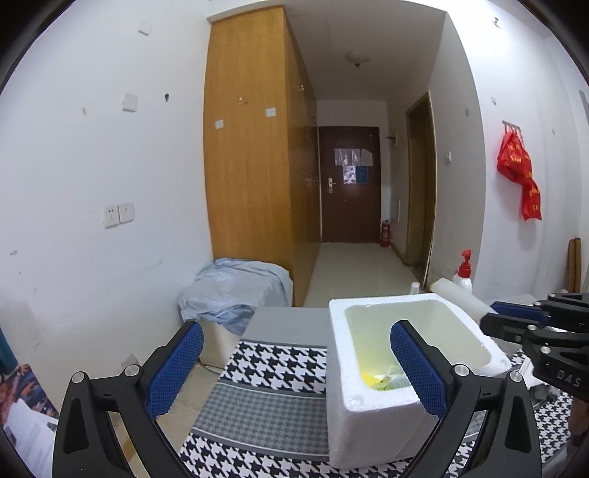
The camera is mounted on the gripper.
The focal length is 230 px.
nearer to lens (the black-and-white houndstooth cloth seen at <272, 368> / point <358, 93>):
black-and-white houndstooth cloth seen at <272, 368>
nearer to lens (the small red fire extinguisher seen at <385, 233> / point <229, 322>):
point <229, 322>
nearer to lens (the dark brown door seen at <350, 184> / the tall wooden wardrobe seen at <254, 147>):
tall wooden wardrobe
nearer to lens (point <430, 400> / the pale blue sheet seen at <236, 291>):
point <430, 400>
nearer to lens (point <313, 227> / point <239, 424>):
point <239, 424>
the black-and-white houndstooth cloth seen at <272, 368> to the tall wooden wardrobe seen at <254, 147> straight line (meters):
1.28
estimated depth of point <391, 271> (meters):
2.66
